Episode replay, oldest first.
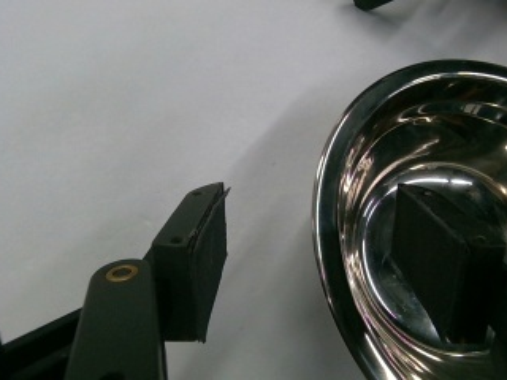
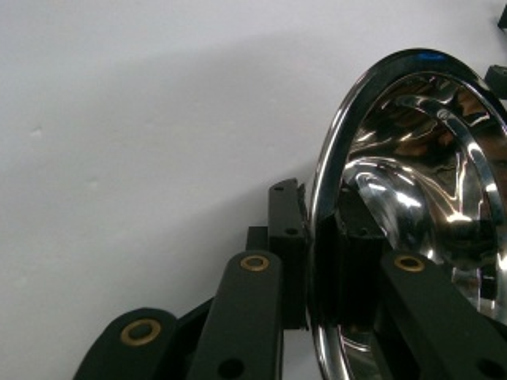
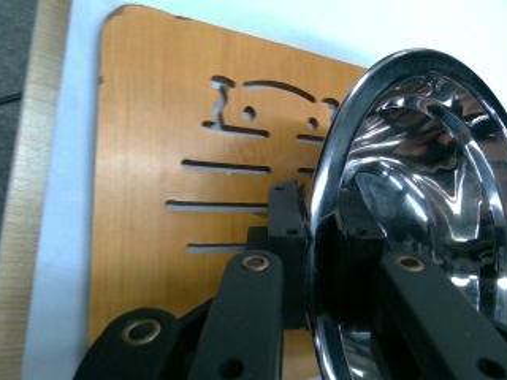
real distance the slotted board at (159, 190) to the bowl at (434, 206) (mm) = 132
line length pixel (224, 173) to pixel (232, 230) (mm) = 22
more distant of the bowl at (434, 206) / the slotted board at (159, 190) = bowl
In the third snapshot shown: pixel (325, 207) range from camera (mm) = 87
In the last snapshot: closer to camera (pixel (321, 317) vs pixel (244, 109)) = pixel (321, 317)
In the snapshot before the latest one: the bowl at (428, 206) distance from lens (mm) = 170
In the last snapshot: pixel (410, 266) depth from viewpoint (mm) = 72
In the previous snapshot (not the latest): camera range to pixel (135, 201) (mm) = 136
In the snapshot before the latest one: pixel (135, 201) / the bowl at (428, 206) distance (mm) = 139
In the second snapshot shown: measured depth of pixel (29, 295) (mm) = 118
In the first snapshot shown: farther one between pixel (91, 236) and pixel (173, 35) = pixel (173, 35)
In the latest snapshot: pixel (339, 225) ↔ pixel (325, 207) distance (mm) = 8
